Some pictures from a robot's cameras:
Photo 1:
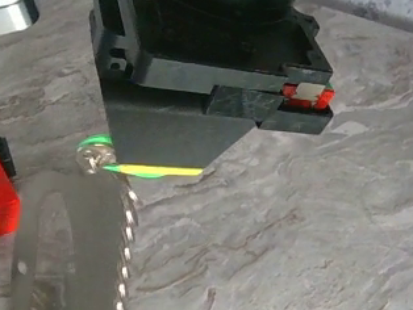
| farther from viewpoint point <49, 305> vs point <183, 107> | Point <49, 305>. |
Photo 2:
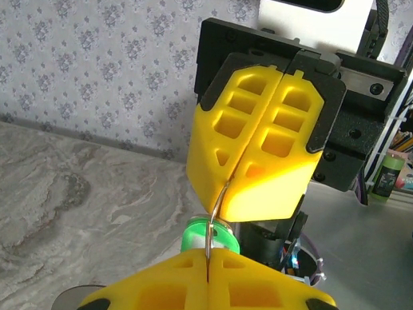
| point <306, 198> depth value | 71.8 cm. |
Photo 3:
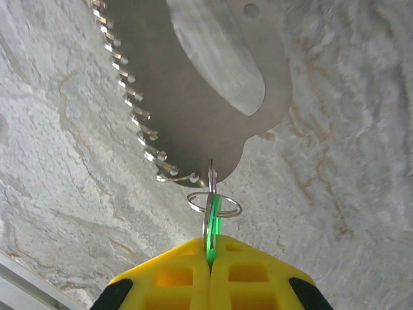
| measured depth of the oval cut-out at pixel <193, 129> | 16.4 cm. |
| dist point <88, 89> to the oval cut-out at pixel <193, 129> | 7.2 cm. |
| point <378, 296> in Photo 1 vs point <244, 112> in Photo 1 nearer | Point <244, 112> in Photo 1. |
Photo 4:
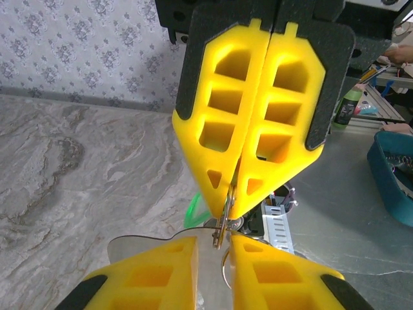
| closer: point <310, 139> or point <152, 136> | Point <310, 139>. |
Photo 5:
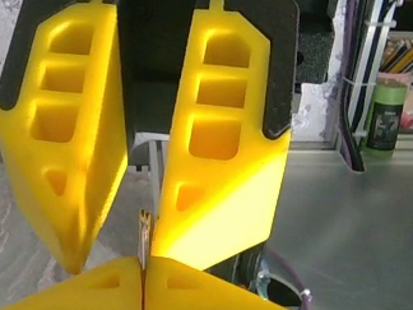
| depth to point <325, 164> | 76.5 cm. |
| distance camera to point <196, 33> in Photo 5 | 12.1 cm. |
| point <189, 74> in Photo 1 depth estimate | 13.2 cm. |
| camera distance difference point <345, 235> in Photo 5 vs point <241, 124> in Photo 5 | 52.7 cm. |
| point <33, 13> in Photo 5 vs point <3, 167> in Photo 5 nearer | Point <33, 13> in Photo 5. |
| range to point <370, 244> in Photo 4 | 44.5 cm. |
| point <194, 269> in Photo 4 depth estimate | 7.9 cm. |
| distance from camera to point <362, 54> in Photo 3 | 15.8 cm. |
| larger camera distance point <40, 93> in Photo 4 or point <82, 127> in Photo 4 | Point <40, 93> in Photo 4. |
